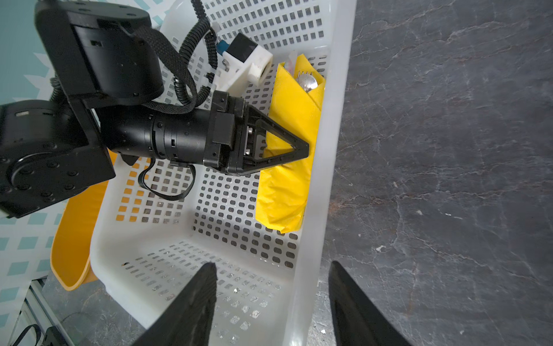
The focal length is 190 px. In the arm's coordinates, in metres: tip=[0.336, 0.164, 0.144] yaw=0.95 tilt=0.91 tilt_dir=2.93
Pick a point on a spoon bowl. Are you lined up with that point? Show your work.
Spoon bowl: at (308, 81)
Going straight down, the gripper lands at: (327, 255)
Offset right in the picture ≈ 0.004 m
Offset up in the picture ≈ 0.187 m
Picture right, in the arm's axes = (cos(yaw), sin(yaw)) = (cos(0.95), sin(0.95)) = (0.582, 0.813)
Picture up, in the arm's axes = (-sin(yaw), cos(yaw)) = (-0.813, 0.582)
Move = offset right × picture right + offset up × picture up = 0.004 × (0.582, 0.813) + 0.187 × (-0.813, 0.582) = (-0.150, 0.112) m
New position = tip + move = (0.336, 0.164) + (-0.150, 0.112) = (0.186, 0.276) m
Length of the move = √((-0.150)² + 0.112²) = 0.187 m
Lined up (within 0.02 m)? 0.187 ≥ 0.02, so no
